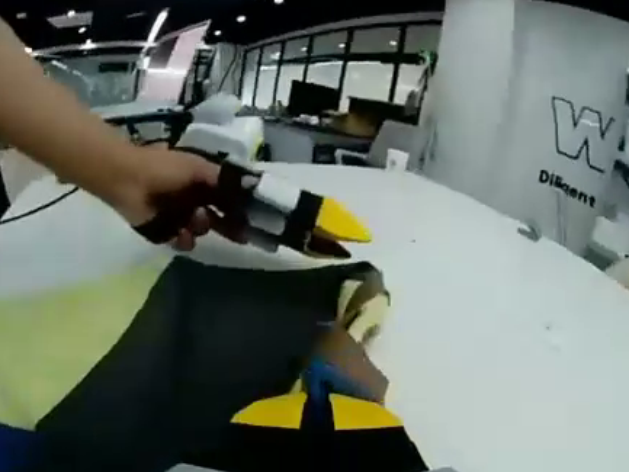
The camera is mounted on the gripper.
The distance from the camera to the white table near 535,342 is 257mm.
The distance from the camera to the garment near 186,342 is 188mm.
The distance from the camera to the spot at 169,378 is 157mm.
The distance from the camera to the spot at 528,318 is 298mm.
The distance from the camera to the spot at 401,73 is 3468mm.
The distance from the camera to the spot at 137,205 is 226mm.
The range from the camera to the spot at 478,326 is 272mm.
